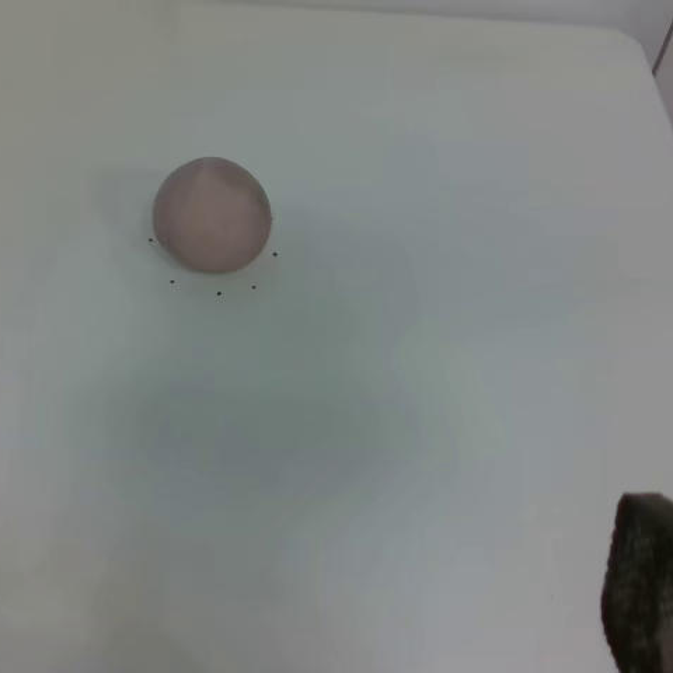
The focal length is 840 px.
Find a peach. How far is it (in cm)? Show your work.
Pixel: (213, 213)
Opposite edges: (170, 174), (254, 258)
Apparent size = √((254 − 170)² + (258 − 174)²) = 119 px
Actual size ≈ 6.6 cm
Distance from the camera = focal length × actual size / apparent size = 840 × 6.6 / 119 = 46.6 cm
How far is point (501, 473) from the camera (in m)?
0.409
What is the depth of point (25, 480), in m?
0.410
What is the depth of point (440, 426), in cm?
42.6
